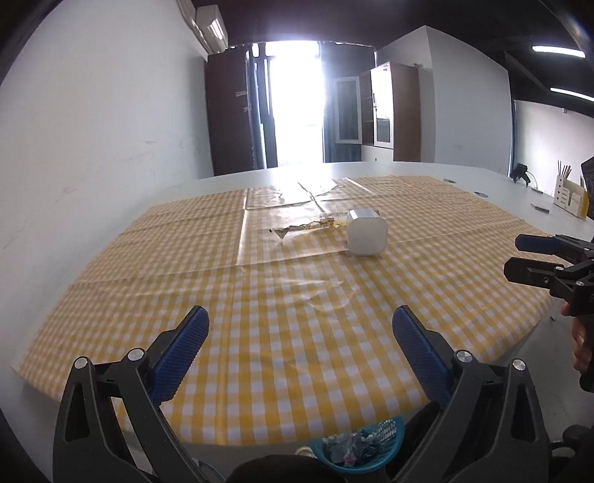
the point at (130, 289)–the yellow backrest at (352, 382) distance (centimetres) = not visible
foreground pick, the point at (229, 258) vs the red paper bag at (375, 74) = not found
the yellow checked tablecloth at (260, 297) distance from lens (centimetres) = 28.4
